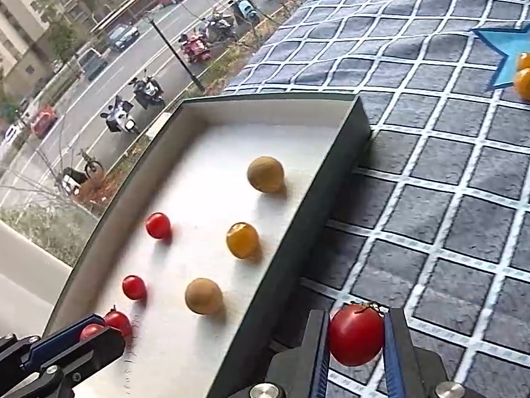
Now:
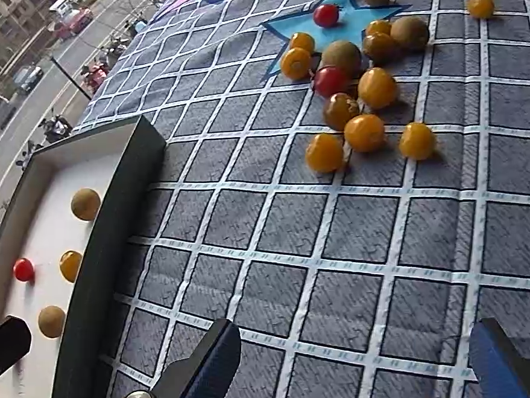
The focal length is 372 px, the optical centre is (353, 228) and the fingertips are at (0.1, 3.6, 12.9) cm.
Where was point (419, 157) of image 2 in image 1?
out of view
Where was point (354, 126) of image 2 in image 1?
out of view
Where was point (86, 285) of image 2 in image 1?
[281, 267]
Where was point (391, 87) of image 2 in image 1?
out of view
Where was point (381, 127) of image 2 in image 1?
out of view
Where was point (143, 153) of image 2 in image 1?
[356, 133]
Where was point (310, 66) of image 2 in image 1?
out of view
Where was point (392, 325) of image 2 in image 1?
out of view
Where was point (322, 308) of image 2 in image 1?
out of view
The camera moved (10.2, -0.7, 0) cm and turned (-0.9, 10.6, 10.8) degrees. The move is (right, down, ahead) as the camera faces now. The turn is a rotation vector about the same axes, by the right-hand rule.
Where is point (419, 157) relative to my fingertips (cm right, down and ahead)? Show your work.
In image 1: out of view, so can't triangulate
Estimated depth: about 18.7 cm
Right of the camera: about 3.4 cm
Down from the camera: about -3.7 cm
From the fingertips = (right, down, depth) - fingertips = (3.4, -3.7, 18.7) - (0.1, 3.6, 12.9) = (3.3, -7.3, 5.8) cm
Between the fingers? no
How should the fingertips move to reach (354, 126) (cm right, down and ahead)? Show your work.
In image 1: out of view, so can't triangulate
Estimated depth: about 19.5 cm
Right of the camera: about 0.1 cm
Down from the camera: about -5.5 cm
From the fingertips = (right, down, depth) - fingertips = (0.1, -5.5, 19.5) - (0.1, 3.6, 12.9) = (0.0, -9.1, 6.6) cm
Between the fingers? no
